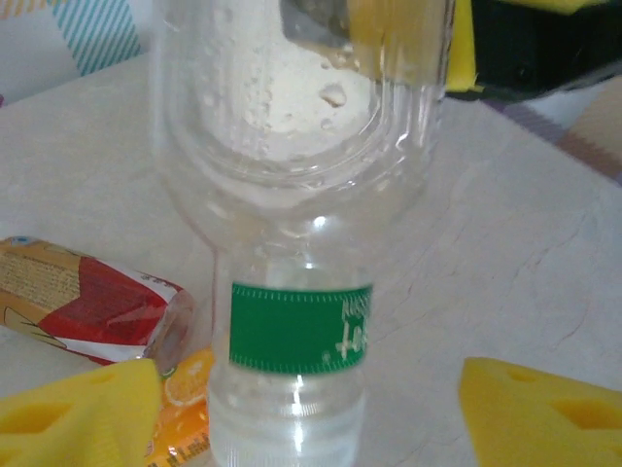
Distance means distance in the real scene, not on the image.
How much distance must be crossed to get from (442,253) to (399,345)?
109 mm

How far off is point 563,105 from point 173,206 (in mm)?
523

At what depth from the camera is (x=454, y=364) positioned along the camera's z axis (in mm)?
314

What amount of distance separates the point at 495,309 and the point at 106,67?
0.529 metres

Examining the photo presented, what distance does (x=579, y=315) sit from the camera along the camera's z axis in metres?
0.351

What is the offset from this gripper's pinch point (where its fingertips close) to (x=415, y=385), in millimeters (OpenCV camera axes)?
(87, 85, 210)

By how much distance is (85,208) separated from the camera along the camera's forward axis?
1.192 feet

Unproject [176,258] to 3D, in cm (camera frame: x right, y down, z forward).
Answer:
(-11.6, 2.1, 34.4)

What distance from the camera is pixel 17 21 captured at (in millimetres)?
397

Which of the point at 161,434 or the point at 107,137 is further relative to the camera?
the point at 107,137

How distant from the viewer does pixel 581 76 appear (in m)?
0.100

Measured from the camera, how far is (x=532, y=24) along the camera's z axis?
4.11 inches

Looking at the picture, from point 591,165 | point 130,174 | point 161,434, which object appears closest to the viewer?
point 161,434

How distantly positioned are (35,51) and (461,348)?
54.0cm

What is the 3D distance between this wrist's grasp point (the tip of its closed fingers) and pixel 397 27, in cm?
9.5

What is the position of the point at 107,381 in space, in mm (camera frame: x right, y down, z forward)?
(-40, 30, 77)

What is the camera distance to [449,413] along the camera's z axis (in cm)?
29.3

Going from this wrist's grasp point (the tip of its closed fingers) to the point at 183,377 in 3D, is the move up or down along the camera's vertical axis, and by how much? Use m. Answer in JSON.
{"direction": "down", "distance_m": 0.053}

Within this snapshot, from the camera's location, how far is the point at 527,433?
0.221 feet

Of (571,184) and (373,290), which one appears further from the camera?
(571,184)

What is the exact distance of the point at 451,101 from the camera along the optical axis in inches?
20.24

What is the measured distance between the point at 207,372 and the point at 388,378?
0.146 metres

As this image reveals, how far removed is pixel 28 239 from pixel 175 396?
0.166 meters

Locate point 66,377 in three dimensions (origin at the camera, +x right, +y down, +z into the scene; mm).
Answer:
(-178, 106, 281)

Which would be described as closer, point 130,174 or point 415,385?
point 415,385

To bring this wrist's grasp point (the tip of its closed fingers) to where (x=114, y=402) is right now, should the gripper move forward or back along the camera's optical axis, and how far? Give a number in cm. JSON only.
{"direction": "back", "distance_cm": 2.0}

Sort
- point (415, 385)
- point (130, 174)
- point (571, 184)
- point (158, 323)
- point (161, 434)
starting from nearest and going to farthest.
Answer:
1. point (161, 434)
2. point (158, 323)
3. point (415, 385)
4. point (130, 174)
5. point (571, 184)
